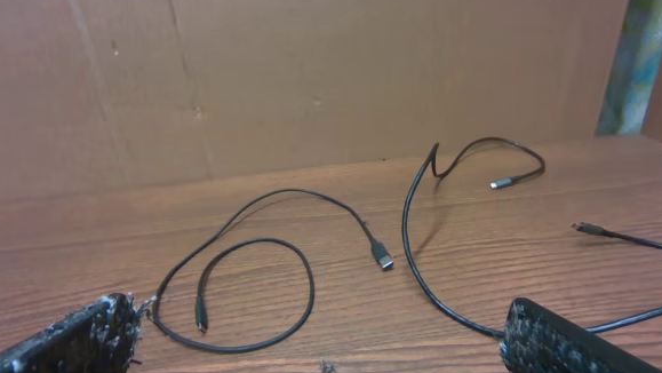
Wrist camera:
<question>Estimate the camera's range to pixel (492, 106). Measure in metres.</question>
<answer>0.603</answer>
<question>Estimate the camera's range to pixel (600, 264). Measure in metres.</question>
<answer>0.359</answer>
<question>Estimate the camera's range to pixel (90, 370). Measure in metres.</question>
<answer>0.075</answer>
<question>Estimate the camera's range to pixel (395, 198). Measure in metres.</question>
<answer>0.512</answer>
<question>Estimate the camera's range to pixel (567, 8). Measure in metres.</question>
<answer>0.542</answer>
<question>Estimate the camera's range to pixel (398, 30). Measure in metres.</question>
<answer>0.547</answer>
